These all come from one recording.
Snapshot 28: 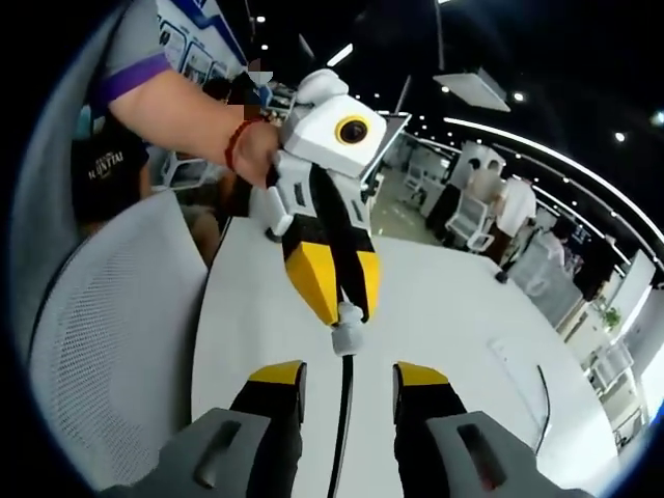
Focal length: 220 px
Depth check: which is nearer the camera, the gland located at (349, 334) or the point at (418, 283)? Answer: the gland located at (349, 334)
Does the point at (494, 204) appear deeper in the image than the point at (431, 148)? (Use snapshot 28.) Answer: no
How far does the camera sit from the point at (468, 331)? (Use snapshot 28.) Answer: 0.43 meters
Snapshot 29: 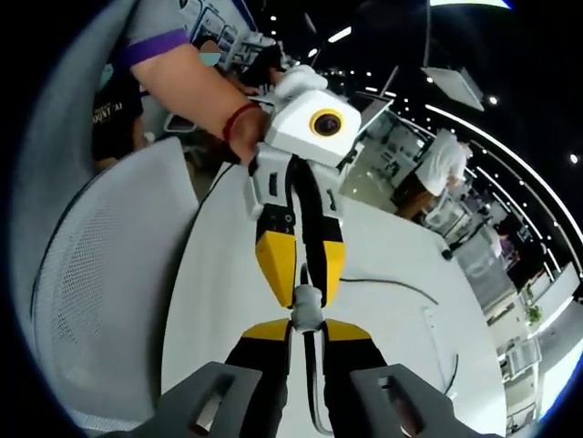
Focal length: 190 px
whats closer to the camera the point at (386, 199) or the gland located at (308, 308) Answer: the gland located at (308, 308)
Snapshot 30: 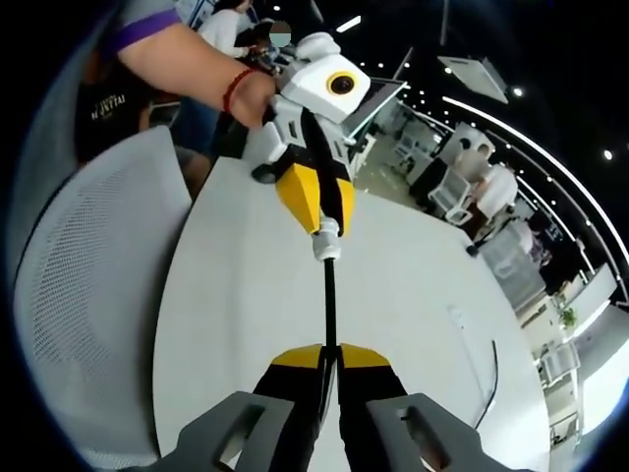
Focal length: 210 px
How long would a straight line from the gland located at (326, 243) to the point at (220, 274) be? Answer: 0.20 meters
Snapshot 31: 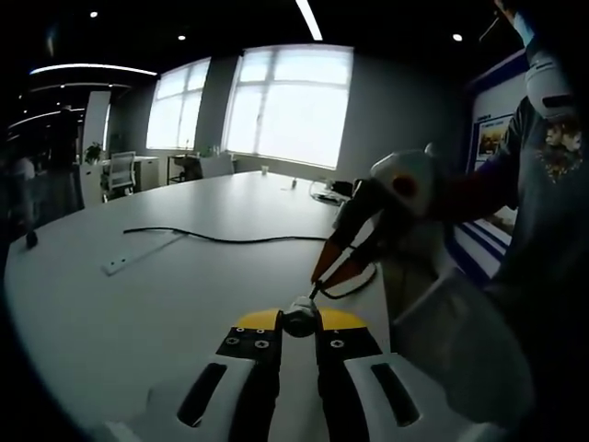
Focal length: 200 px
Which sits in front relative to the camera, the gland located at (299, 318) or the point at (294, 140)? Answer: the gland located at (299, 318)
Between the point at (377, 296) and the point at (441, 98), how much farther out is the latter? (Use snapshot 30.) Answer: 3.09 meters
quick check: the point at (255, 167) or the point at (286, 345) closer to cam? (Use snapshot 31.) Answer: the point at (286, 345)
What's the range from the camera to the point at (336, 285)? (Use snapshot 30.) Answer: 0.35 meters
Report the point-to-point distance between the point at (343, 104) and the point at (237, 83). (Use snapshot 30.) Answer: 0.13 meters
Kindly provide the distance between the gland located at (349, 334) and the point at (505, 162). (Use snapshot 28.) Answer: 5.43 meters
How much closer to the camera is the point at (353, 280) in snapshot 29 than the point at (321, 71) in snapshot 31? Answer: 1.66 meters
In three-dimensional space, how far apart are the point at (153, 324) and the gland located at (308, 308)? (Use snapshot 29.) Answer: 0.25 meters
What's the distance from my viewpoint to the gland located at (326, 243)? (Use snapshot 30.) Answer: 0.14 meters
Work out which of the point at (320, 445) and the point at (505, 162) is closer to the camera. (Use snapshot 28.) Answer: the point at (320, 445)
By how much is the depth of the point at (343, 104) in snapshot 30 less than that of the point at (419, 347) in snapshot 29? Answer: 0.16 meters
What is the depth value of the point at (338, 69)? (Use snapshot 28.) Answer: 3.31 meters
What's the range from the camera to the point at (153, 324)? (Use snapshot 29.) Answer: 0.19 meters
